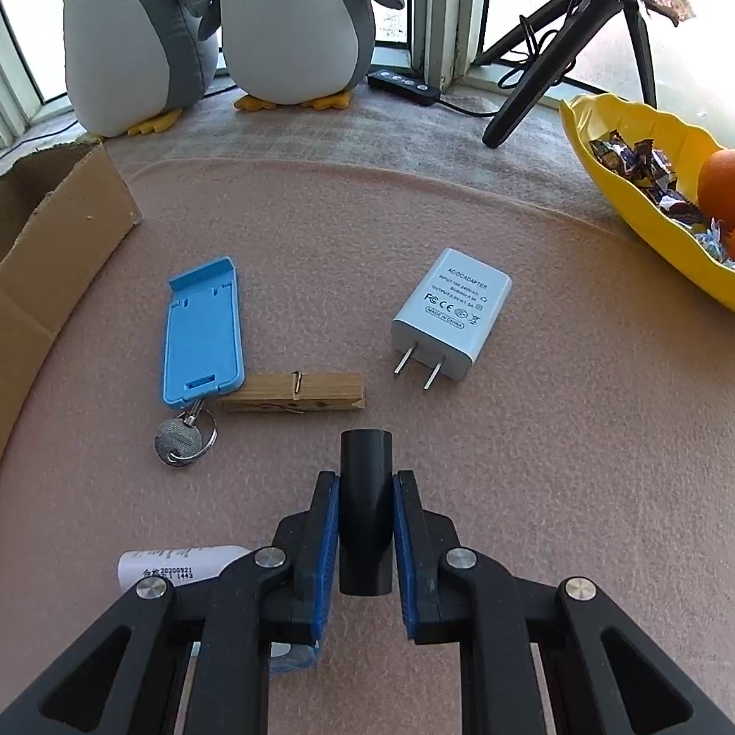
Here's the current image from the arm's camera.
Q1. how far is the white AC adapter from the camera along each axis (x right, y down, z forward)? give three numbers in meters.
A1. 0.034, -0.025, 0.147

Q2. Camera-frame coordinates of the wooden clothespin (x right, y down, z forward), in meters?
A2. -0.027, 0.004, 0.148

